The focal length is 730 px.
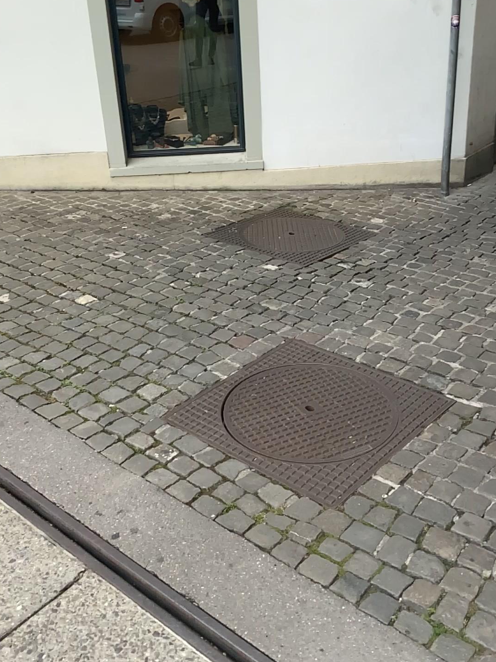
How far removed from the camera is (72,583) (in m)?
2.05

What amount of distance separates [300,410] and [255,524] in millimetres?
643

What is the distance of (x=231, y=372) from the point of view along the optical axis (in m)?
3.04

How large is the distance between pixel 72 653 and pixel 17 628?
178mm

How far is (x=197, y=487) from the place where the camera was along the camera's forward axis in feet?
7.82

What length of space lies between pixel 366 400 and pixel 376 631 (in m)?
1.10

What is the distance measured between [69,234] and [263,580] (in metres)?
3.09

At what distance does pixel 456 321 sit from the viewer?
3452mm

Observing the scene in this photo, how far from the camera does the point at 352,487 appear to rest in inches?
93.3

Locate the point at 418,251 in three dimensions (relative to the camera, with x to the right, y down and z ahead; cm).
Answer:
(102, -47, 432)

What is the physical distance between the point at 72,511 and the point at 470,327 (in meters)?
2.00

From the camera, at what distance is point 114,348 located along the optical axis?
325cm

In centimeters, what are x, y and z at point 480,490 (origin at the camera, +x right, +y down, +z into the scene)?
(73, 50, 231)

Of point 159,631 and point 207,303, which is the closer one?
point 159,631

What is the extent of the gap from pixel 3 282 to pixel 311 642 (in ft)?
9.04

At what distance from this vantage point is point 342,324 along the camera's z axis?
3.43 metres

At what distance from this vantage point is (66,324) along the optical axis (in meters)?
3.47

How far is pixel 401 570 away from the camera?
80.1 inches

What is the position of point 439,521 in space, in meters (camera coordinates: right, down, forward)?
(0.57, 0.57, 2.20)
